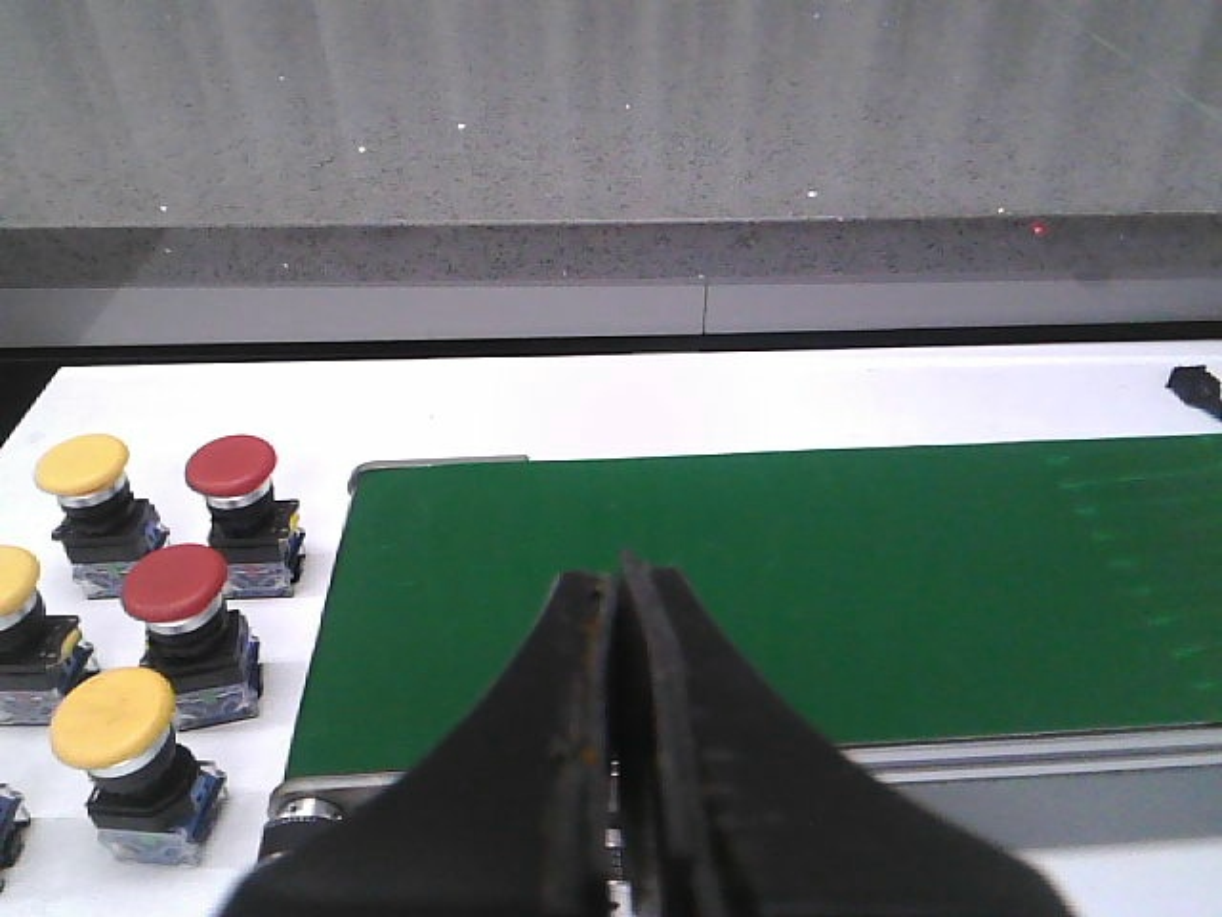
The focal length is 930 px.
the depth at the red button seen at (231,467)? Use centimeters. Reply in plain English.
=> Along the camera's viewing axis, the red button seen at (231,467) is 40.9 cm out.
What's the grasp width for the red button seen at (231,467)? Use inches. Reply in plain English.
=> Edge to edge, the red button seen at (231,467) spans 1.4 in.
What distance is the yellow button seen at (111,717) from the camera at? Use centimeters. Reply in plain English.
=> The estimated depth of the yellow button seen at (111,717) from the camera is 31.1 cm.
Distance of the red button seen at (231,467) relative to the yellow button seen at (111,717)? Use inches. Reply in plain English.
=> The yellow button seen at (111,717) and the red button seen at (231,467) sit about 4.9 in from each other.
